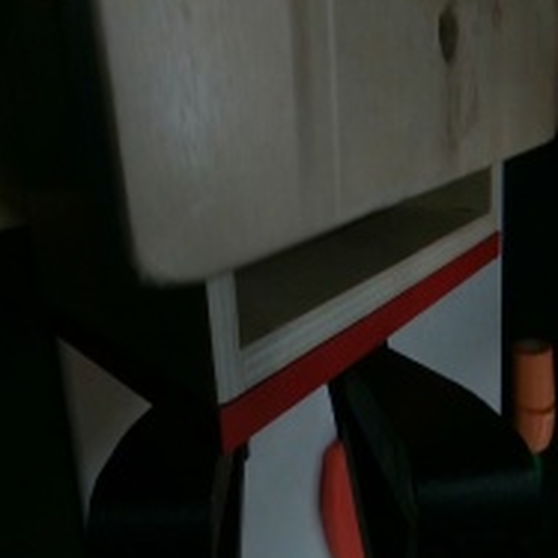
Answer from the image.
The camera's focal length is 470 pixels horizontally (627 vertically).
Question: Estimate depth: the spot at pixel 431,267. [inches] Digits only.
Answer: 4.5

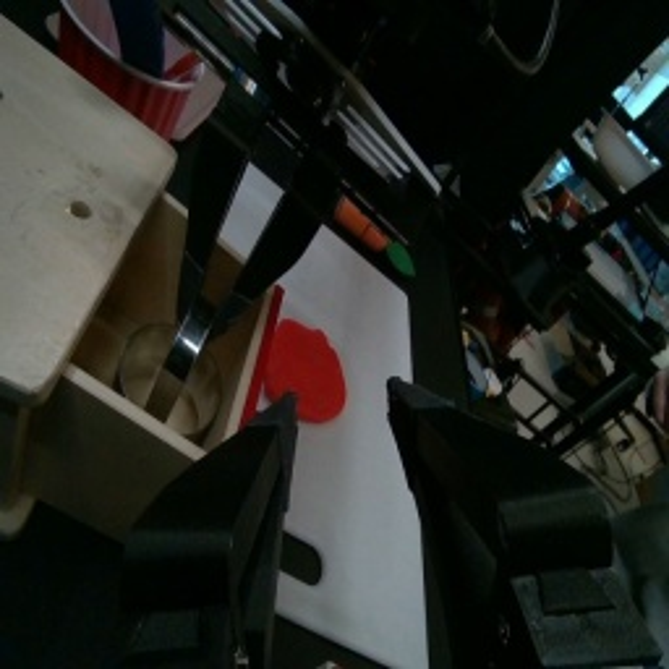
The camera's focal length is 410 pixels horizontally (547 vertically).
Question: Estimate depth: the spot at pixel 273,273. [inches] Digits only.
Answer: 8.6

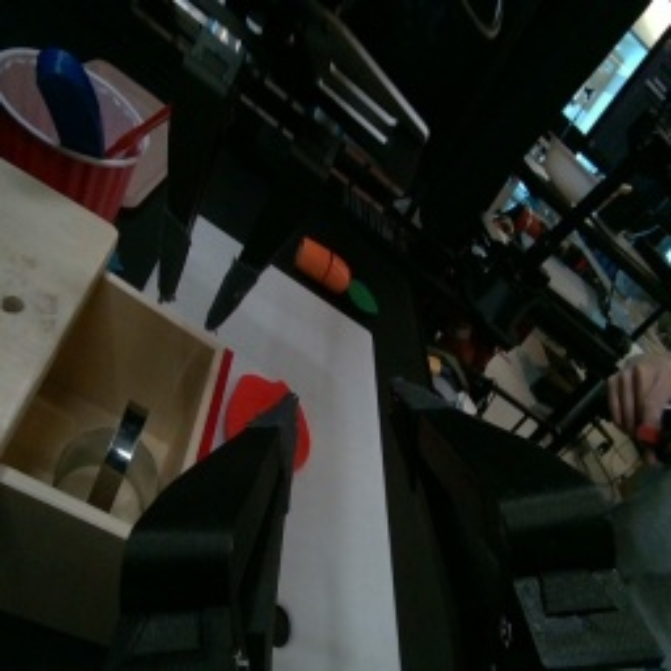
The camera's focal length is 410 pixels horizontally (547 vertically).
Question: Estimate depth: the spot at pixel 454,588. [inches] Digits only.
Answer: 4.1

